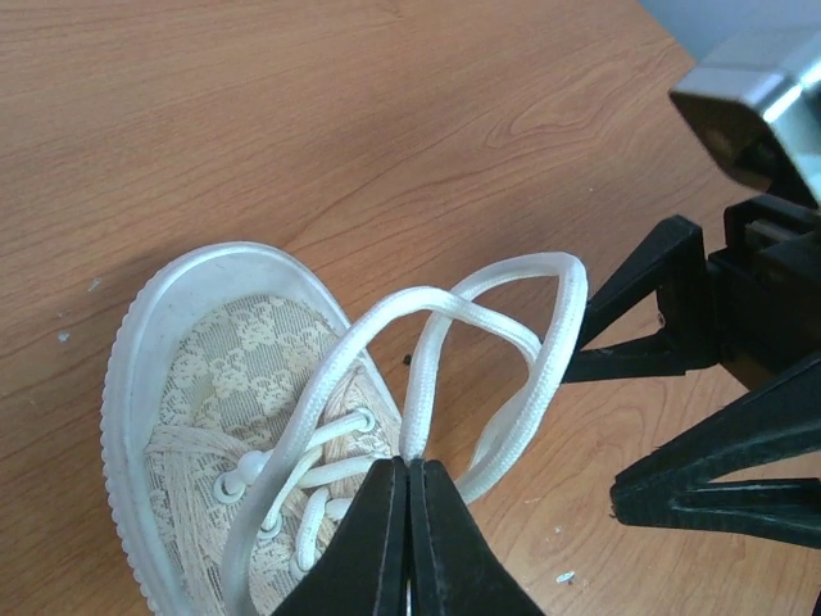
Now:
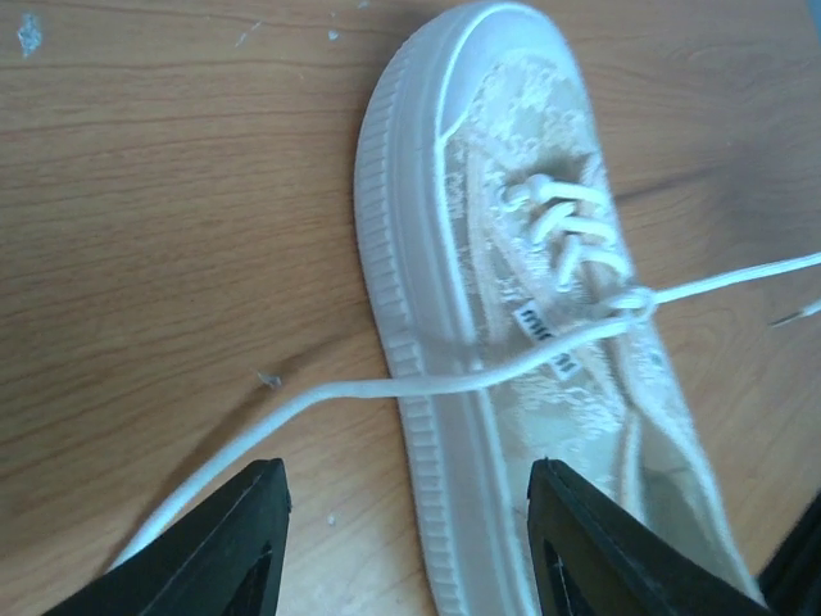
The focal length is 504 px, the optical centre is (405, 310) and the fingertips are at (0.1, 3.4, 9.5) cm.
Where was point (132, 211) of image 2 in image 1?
out of view
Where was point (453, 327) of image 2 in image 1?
out of view
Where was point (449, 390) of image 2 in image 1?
out of view
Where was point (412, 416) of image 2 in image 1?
out of view
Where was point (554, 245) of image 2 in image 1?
[293, 519]
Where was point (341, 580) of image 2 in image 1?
out of view
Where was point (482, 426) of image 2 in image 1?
out of view
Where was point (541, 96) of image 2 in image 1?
[266, 331]
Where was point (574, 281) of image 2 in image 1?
[320, 552]
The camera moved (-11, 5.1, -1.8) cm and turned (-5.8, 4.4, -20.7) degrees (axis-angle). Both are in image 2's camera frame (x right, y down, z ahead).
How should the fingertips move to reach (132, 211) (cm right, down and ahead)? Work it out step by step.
Same point in image 1: out of view, so can't triangulate
Depth by eye ≈ 14.9 cm
Right of the camera = (x − centre x) × depth ÷ focal length = (132 − 405) × 14.9 ÷ 504 = -8.1 cm
Down from the camera = (y − centre y) × depth ÷ focal length = (211 − 310) × 14.9 ÷ 504 = -2.9 cm
From the fingertips = (right, down, depth) − fingertips = (-8.1, -2.9, 14.9) − (0.1, 3.4, 9.5) = (-8.2, -6.3, 5.4) cm
Would the fingertips close on that exact spot? no
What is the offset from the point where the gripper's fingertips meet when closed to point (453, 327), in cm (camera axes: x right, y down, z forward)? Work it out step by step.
Same point in image 1: out of view, so can't triangulate
Depth by eye ≈ 15.7 cm
Right of the camera = (x − centre x) × depth ÷ focal length = (453 − 405) × 15.7 ÷ 504 = 1.5 cm
Down from the camera = (y − centre y) × depth ÷ focal length = (327 − 310) × 15.7 ÷ 504 = 0.5 cm
From the fingertips = (right, down, depth) − fingertips = (1.5, 0.5, 15.7) − (0.1, 3.4, 9.5) = (1.4, -2.9, 6.2) cm
Would the fingertips close on that exact spot? no
